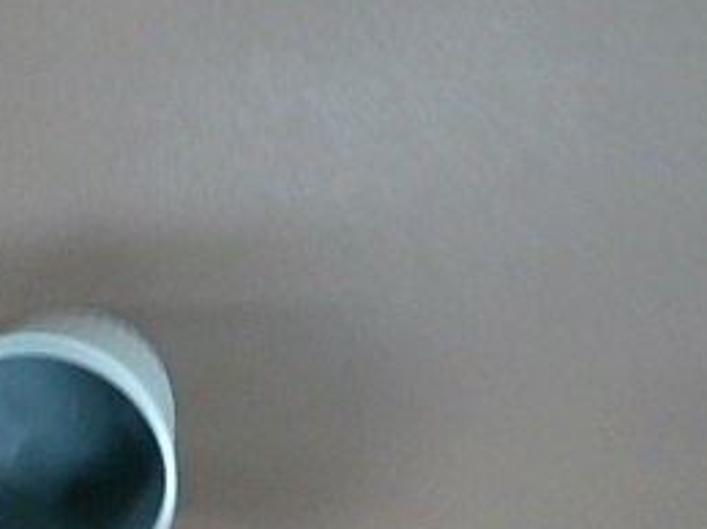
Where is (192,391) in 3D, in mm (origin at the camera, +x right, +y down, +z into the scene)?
(-61, 48, 390)

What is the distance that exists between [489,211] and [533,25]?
0.223ft

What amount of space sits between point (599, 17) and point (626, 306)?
0.349ft

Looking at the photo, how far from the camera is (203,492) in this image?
39.4 centimetres

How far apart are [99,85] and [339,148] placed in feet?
0.294

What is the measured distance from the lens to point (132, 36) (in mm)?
376

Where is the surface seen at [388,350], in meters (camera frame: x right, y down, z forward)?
(0.012, 0.032, 0.398)

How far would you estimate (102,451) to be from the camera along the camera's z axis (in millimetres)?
383

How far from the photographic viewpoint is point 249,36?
382 millimetres

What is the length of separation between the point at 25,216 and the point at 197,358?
82 millimetres

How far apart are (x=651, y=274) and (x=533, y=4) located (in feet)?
0.356

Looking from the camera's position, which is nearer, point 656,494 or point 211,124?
point 211,124

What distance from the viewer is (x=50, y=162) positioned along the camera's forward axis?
37.6 cm

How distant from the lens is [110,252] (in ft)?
1.252

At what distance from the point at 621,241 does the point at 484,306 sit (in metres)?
0.056

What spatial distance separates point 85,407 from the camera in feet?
1.248

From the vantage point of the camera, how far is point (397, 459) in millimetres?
402

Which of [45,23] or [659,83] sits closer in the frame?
[45,23]

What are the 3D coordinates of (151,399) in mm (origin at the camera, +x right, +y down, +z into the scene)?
(-62, 41, 317)

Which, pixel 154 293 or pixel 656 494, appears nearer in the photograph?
pixel 154 293

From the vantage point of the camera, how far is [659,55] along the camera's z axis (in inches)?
15.84
